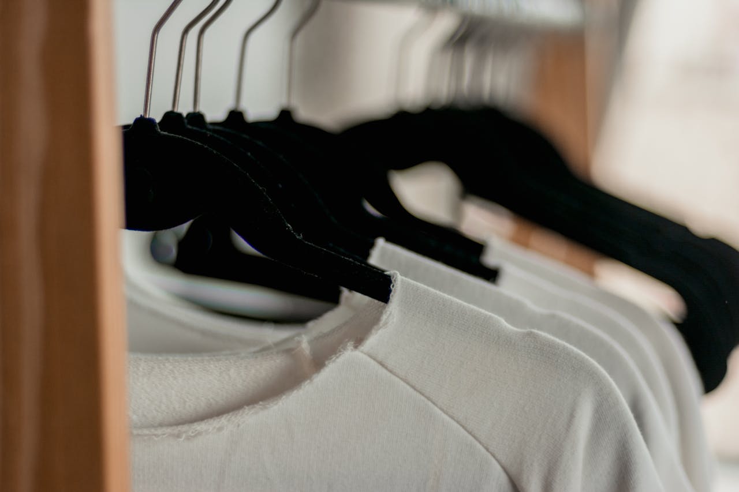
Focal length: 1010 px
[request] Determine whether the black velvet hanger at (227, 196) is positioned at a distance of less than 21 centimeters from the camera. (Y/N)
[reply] N
